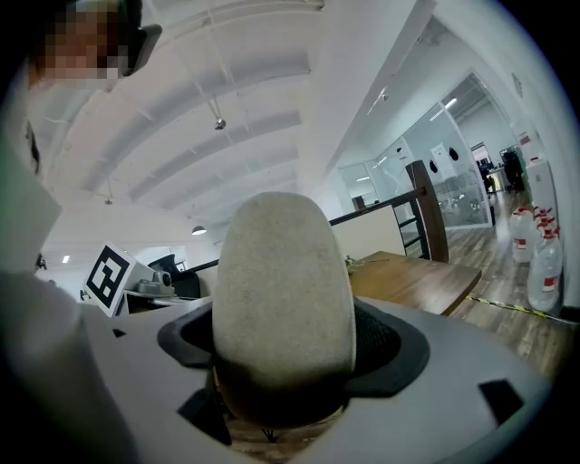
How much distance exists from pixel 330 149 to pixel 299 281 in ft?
9.26

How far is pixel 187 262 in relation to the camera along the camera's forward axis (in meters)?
4.45

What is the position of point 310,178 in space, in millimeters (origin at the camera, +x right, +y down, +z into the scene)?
(648, -1550, 3998)

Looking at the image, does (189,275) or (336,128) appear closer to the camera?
(189,275)

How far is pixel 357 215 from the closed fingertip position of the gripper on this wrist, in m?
0.88

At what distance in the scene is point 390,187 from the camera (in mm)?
3208

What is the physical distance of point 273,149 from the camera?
3556 millimetres

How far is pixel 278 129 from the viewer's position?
296.8cm

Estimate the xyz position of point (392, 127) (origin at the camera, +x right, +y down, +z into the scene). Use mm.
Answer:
(2344, -2319, 2210)

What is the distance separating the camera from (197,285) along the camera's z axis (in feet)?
2.32

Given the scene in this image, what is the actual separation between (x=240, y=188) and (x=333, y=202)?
3.23 m

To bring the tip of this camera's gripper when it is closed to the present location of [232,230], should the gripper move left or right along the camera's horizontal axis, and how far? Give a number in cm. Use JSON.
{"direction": "left", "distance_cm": 3.1}

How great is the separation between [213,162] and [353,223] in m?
3.78

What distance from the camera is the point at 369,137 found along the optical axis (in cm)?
286.8

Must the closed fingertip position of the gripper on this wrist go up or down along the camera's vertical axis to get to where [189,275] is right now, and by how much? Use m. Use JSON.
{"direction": "down", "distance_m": 0.235}

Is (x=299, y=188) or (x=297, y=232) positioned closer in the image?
(x=297, y=232)

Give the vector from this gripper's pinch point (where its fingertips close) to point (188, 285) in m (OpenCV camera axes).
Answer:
(-0.611, 0.294, 0.594)

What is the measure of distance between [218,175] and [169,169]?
1377mm

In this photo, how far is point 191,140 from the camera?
89.36 inches

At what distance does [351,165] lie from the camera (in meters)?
3.46

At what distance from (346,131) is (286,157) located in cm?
266.8

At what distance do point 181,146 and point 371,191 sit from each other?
4.77 metres

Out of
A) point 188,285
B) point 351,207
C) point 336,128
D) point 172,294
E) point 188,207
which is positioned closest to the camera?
point 172,294

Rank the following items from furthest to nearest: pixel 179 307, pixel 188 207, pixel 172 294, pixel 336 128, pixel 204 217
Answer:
pixel 204 217 → pixel 188 207 → pixel 336 128 → pixel 172 294 → pixel 179 307

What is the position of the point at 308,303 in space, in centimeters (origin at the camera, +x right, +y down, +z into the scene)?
(1.1, 4.3, 7.4)

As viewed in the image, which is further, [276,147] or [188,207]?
[188,207]

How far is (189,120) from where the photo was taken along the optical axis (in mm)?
1775
